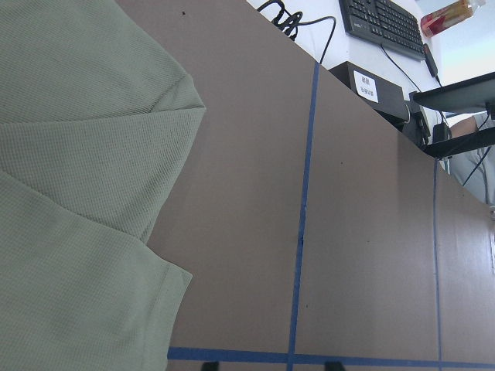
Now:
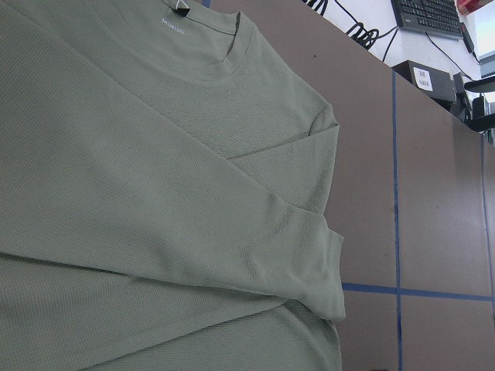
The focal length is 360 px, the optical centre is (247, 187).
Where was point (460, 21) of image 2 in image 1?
[423, 41]
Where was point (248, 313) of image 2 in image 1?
out of view
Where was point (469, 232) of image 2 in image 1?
[412, 276]
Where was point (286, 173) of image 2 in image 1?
[81, 164]
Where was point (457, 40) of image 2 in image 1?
[418, 60]
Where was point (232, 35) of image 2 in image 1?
out of view
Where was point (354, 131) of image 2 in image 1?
[239, 125]
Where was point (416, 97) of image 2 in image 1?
[348, 100]
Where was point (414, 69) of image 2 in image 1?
[355, 73]
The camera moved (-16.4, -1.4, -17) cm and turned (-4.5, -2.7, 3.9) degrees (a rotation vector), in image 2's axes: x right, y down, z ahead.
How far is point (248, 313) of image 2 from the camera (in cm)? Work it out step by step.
Same point in image 1: out of view, so can't triangulate
Depth by eye ~ 37.3 cm
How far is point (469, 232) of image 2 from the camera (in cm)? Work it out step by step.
Same point in image 1: (412, 276)
Lens distortion: small
With the camera's turn undone = (412, 276) rotated by (4.5, 2.7, -3.9) degrees = (435, 236)
Disparity in x = 435 - 469 = -34 px
Pixels from centre = 435 - 247 = 188 px
Depth = (focal length * move right - pixels from centre * move ahead) / disparity = (360 * (-16.4) - 188 * (-17)) / (-34) = (-5904 - (-3196)) / (-34) = -2708 / (-34) = 79.6 cm
